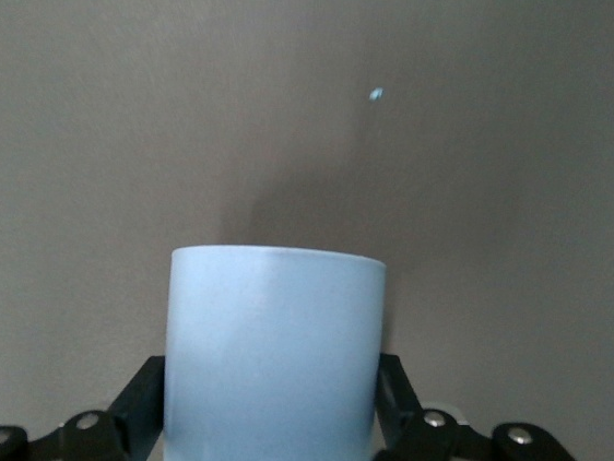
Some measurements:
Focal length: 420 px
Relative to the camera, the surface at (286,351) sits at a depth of 12 centimeters.
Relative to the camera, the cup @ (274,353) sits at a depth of 12 centimeters.
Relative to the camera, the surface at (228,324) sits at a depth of 12 centimeters.
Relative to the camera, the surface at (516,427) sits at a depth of 11 centimeters.
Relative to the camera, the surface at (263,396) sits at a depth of 12 centimeters.
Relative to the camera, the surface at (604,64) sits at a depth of 25 centimeters.
